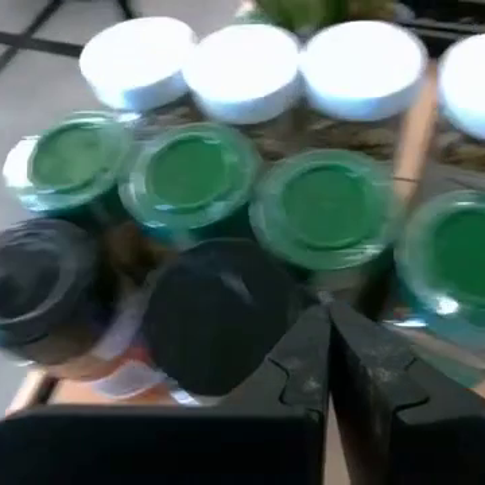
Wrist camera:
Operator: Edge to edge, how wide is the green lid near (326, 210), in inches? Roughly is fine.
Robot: I'd estimate 2 inches.
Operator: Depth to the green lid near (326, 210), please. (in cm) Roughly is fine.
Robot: That's 13 centimeters.
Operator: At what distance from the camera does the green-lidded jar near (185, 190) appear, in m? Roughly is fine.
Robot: It's 0.14 meters away.
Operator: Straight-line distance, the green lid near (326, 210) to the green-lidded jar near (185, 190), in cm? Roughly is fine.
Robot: Best guess: 4 centimeters.
